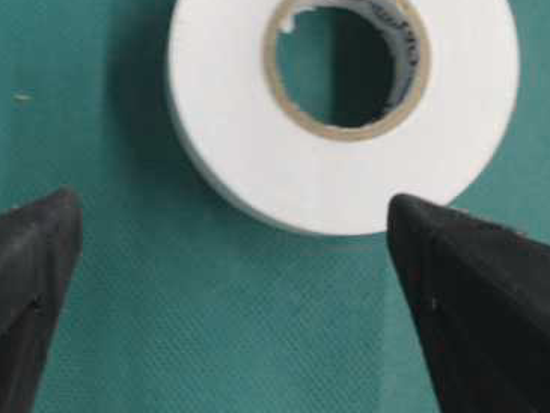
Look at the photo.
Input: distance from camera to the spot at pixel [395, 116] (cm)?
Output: 20.6
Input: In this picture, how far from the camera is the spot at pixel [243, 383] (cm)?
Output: 21.5
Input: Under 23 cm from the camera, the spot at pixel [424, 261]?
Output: yes
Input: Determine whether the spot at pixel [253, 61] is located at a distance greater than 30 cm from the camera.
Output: no
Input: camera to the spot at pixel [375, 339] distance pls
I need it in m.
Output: 0.221
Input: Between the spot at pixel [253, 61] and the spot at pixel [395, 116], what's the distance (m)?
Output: 0.032
